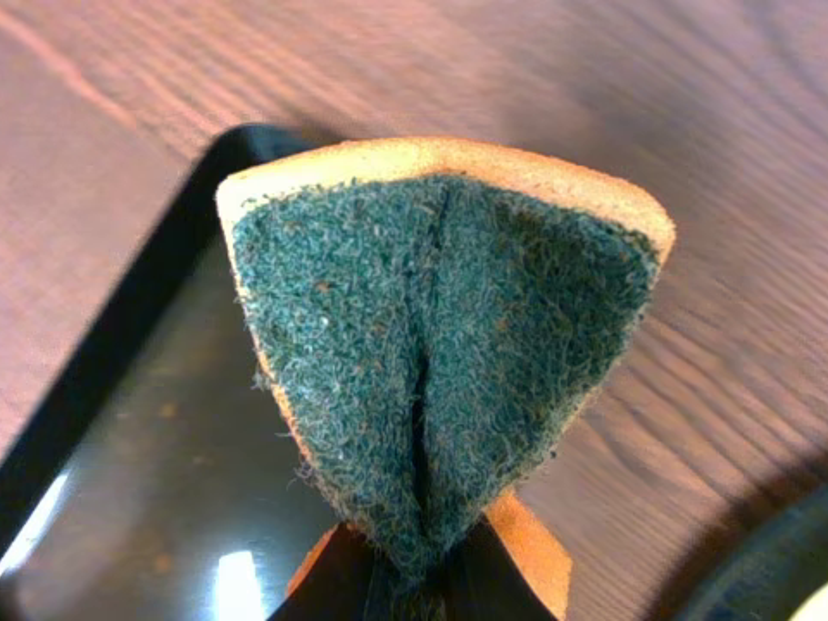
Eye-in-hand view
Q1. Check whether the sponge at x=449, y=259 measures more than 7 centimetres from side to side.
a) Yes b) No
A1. b) No

